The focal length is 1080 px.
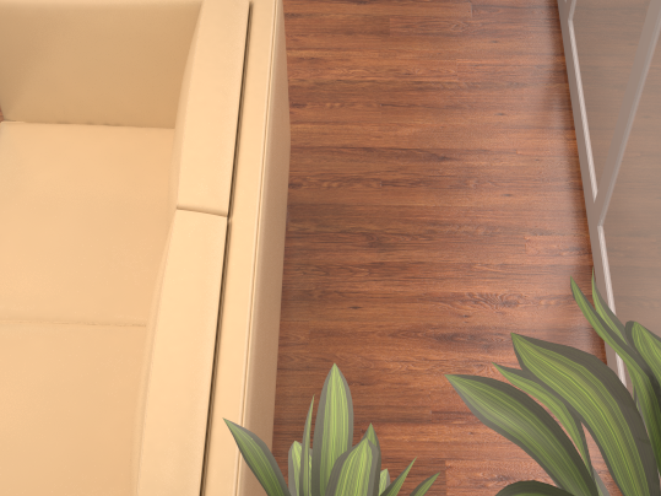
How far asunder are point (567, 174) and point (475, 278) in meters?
0.58

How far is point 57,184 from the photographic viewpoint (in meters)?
3.19

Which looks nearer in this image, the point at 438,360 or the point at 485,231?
the point at 438,360

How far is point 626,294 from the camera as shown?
3103 millimetres

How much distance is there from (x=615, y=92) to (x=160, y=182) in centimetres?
139

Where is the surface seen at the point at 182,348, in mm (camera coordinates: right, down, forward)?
(-314, 210, 2293)

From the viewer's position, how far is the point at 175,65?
10.7ft

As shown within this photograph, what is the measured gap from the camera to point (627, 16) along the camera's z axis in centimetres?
328

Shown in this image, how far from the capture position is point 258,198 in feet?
8.64

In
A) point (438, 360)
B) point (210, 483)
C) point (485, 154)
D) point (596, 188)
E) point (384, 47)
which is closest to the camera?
point (210, 483)

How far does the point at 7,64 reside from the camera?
129 inches

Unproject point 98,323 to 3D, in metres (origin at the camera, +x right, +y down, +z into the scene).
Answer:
(-0.62, 0.20, 2.90)

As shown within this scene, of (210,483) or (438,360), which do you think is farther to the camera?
(438,360)

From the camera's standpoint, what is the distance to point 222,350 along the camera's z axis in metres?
2.33

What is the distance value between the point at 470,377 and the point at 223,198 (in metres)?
1.59

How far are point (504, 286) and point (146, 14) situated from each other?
1.34 meters

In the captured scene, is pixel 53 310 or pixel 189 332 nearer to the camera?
pixel 189 332

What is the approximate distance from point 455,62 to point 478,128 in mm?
363

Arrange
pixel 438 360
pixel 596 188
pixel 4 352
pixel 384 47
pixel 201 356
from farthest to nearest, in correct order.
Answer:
pixel 384 47
pixel 596 188
pixel 438 360
pixel 4 352
pixel 201 356

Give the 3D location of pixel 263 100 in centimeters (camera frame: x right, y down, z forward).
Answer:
(-17, -37, 286)

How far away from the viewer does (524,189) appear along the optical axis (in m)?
3.77

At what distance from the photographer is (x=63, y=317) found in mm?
2903

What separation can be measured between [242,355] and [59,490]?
607mm
